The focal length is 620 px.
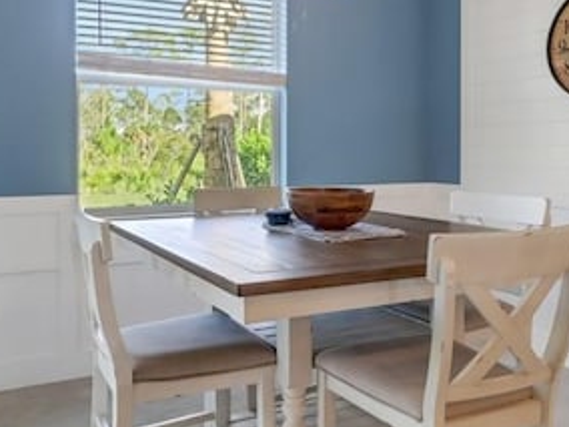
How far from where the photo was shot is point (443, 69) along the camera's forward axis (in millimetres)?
4070

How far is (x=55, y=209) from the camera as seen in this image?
3020mm

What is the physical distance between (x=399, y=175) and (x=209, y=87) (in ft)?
4.67

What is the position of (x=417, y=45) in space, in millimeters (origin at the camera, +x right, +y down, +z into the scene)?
(878, -1122, 4138)

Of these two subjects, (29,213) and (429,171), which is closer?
(29,213)

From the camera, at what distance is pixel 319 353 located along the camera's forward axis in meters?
1.84

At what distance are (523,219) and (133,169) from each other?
194 cm

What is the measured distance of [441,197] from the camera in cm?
415

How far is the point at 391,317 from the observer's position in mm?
2331

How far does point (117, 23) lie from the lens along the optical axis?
316 cm

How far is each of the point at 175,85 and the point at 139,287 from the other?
1104 millimetres

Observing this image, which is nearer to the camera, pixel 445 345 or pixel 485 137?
pixel 445 345

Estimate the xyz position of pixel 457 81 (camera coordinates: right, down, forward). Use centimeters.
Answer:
(109, -84, 397)

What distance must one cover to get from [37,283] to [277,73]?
176 centimetres

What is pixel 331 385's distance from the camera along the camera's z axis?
1.79 m

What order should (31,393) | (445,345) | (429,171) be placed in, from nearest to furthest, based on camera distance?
(445,345), (31,393), (429,171)

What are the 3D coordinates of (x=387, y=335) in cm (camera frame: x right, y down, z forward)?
(33, 40, 208)

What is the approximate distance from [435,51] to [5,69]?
2.66 m

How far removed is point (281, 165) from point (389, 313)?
1.54m

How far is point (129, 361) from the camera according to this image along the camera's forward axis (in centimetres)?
165

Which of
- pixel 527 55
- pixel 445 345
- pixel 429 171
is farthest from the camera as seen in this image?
pixel 429 171

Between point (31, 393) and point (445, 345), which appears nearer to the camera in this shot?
point (445, 345)

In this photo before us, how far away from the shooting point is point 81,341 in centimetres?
313
